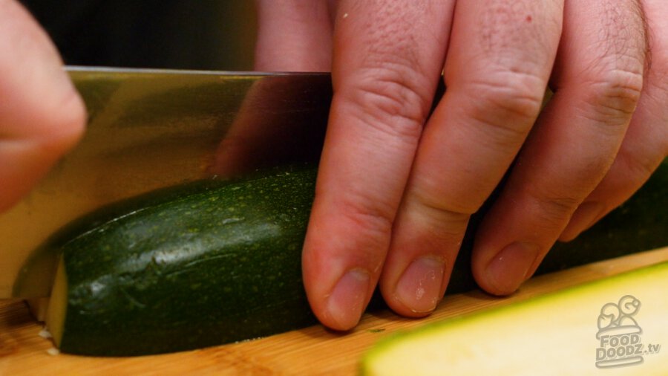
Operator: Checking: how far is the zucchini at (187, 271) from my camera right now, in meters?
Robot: 0.223 m.
